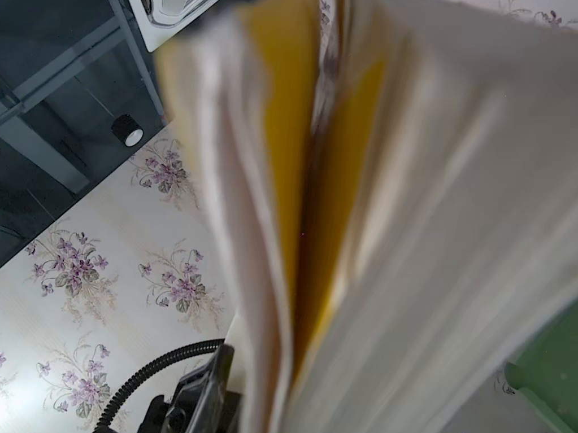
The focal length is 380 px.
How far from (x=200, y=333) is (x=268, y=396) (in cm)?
67.2

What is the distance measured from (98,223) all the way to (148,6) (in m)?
1.827

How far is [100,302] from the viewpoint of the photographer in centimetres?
68.8

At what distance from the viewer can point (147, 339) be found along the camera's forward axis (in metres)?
0.688

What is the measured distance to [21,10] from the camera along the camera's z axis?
2.354 meters

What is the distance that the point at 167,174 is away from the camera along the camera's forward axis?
758 mm

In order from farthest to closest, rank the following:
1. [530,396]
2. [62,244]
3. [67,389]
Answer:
[62,244], [67,389], [530,396]

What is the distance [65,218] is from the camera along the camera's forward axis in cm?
71.2

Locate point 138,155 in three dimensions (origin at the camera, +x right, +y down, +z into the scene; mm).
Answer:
(-302, -116, 758)

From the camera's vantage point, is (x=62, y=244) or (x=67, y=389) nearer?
(x=67, y=389)

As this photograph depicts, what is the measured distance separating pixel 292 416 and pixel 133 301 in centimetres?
69.9

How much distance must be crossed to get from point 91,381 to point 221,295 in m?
0.254

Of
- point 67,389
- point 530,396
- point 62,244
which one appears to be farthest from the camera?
point 62,244

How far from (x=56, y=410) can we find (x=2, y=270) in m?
0.247

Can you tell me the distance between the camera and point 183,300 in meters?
0.712

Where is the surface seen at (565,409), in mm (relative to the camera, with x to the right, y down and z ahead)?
(244, 158, 346)

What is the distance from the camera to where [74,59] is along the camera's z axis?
2426mm

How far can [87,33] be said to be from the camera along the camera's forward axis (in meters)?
2.397

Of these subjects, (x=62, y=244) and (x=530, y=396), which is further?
(x=62, y=244)

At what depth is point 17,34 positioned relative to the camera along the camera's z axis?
2.326 m

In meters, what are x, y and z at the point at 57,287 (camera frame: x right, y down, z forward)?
(-0.415, 0.118, 0.683)

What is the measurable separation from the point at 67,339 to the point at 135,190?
27.3 centimetres
